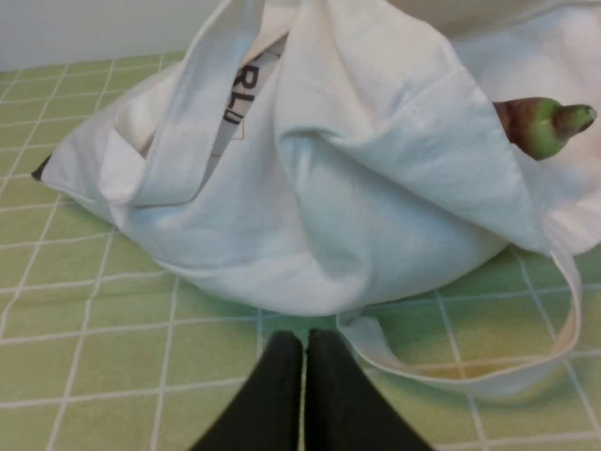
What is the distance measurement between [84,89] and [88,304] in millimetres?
251

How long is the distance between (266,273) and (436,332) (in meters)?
0.102

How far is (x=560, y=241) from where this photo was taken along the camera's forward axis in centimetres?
28.6

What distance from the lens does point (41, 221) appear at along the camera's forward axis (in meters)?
0.361

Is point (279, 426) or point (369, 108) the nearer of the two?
point (279, 426)

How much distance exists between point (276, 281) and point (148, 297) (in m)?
0.108

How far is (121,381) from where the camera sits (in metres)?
0.270

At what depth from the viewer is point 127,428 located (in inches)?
9.90

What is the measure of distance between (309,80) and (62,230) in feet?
0.735

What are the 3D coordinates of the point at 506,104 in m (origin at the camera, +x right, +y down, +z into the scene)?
(0.098, -0.058, 0.272)

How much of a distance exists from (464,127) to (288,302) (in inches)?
3.78

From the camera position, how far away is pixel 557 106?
258 mm

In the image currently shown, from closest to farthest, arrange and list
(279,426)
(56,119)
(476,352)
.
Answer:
(279,426), (476,352), (56,119)

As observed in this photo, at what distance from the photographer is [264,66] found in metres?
0.233

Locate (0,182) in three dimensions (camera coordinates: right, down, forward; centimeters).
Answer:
(-21.0, -3.0, 39.5)

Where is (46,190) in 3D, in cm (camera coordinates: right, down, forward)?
(-17.4, -2.4, 38.6)

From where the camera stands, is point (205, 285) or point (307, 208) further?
point (205, 285)

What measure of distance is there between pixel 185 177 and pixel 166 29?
0.334 meters

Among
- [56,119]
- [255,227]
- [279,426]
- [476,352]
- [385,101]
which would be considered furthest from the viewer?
[56,119]

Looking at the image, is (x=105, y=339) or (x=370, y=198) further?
(x=105, y=339)

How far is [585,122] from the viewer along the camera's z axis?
251mm

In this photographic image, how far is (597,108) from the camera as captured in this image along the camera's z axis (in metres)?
0.324

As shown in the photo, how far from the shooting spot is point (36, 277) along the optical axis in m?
0.324
